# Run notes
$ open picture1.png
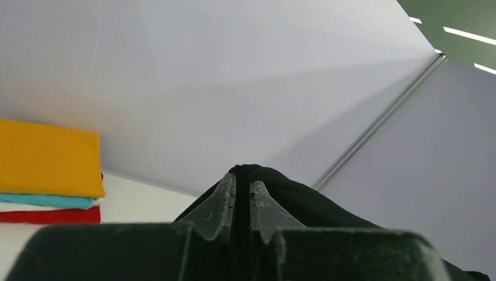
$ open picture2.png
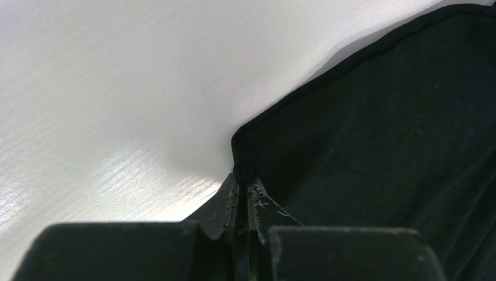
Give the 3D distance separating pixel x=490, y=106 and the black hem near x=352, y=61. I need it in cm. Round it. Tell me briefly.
Close to 12 centimeters.
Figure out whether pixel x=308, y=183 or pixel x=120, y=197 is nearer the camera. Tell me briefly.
Pixel x=120, y=197 is nearer.
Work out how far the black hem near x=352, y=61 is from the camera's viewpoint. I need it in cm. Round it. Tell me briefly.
Estimated at 14 centimeters.
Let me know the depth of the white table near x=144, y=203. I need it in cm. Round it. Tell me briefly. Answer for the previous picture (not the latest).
Somewhere near 83 centimeters.
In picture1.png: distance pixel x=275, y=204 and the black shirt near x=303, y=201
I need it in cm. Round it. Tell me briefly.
About 6 centimeters apart.
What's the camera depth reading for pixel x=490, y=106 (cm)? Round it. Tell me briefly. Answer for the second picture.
The depth is 18 centimeters.
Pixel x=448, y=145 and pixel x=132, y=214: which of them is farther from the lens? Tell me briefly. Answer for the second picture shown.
I'd go with pixel x=448, y=145.
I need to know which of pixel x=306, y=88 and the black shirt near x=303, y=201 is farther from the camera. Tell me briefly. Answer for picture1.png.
That's pixel x=306, y=88.
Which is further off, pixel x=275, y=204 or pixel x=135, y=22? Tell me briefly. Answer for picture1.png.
Pixel x=135, y=22 sits farther back.
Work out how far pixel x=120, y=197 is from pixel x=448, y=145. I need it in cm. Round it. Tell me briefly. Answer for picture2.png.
Approximately 22 centimeters.
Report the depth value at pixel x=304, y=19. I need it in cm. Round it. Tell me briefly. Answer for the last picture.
Roughly 12 centimeters from the viewpoint.
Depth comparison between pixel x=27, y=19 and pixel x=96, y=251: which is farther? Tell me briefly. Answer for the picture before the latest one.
I think pixel x=27, y=19.
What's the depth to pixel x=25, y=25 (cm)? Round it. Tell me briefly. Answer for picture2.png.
Its depth is about 10 centimeters.
